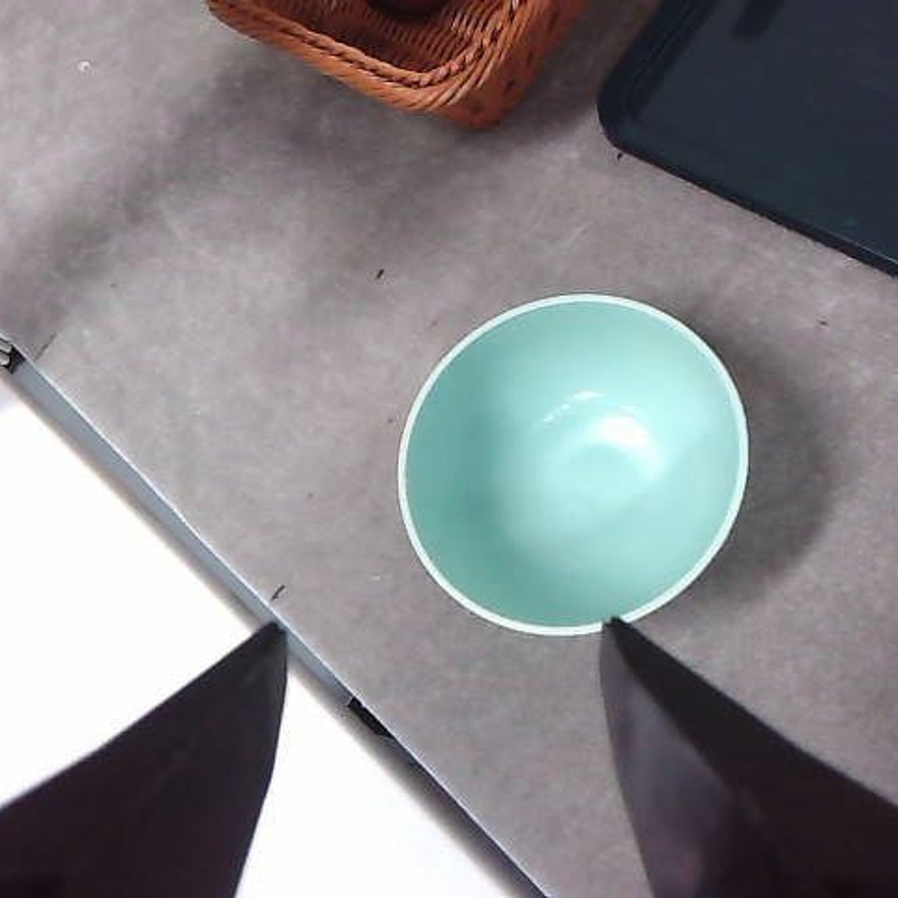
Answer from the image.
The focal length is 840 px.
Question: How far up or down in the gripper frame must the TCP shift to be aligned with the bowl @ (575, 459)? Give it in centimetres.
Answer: 5.4 cm down

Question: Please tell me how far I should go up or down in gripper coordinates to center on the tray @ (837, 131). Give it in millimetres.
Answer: 67 mm up

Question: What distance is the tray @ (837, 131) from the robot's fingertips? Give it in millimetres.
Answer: 306 mm

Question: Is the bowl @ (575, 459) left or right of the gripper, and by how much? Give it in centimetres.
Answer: 5.4 cm to the right

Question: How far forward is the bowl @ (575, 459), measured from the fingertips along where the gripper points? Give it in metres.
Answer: 0.207 m

